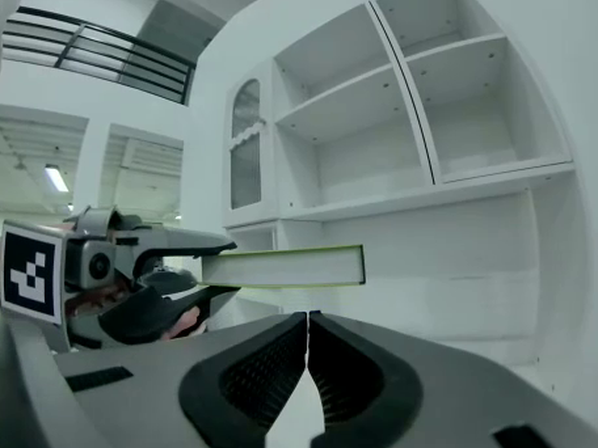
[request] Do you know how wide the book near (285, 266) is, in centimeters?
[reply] The book near (285, 266): about 2.9 cm.
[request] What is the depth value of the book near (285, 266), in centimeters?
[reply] Its depth is about 15.0 cm.
